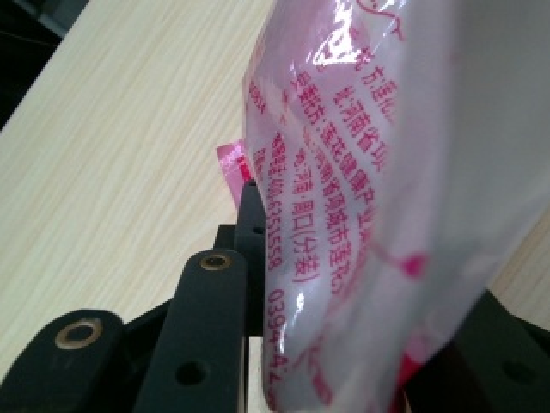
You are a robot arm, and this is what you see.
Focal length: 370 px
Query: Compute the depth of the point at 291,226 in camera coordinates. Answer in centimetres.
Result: 8.6 centimetres.
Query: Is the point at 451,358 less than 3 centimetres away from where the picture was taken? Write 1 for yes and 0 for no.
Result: 0
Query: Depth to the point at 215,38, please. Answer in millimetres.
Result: 241 millimetres.
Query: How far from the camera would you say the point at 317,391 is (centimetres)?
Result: 6.8 centimetres.
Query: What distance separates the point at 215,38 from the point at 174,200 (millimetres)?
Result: 112 millimetres.
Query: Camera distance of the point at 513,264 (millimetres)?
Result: 113 millimetres.
